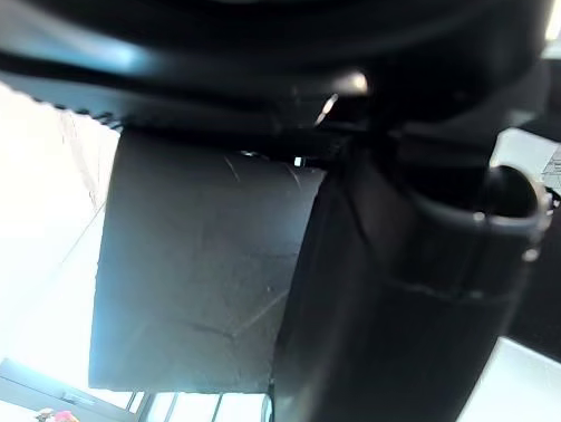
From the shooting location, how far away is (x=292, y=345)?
65 millimetres

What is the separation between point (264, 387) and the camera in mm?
77

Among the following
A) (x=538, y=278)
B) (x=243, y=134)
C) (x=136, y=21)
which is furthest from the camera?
(x=538, y=278)

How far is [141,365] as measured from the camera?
0.07m

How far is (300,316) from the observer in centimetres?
6.3

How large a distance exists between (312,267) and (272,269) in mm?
17

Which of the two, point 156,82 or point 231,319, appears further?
point 231,319

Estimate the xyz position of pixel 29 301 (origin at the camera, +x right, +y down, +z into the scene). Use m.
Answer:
(-0.733, 0.265, 0.948)

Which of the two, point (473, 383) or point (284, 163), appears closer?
point (473, 383)

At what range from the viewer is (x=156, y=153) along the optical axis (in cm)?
7.1

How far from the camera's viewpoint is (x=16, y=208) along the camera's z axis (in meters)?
0.83

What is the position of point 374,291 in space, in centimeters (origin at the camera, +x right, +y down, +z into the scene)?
(1.4, 1.2, 4.9)

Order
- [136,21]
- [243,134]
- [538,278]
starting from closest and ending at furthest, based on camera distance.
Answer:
[136,21] → [243,134] → [538,278]

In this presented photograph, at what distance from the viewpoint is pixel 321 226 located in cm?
5.9

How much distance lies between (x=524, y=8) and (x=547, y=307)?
0.16m

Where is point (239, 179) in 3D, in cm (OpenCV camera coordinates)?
(-0.9, -0.7, 7.5)

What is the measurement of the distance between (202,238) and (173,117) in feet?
0.09

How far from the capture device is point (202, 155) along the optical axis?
0.07 m

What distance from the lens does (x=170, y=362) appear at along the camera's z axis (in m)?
0.07

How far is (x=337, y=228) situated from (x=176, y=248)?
0.121ft

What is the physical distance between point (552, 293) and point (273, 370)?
0.15 m

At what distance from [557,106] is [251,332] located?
13.4 centimetres
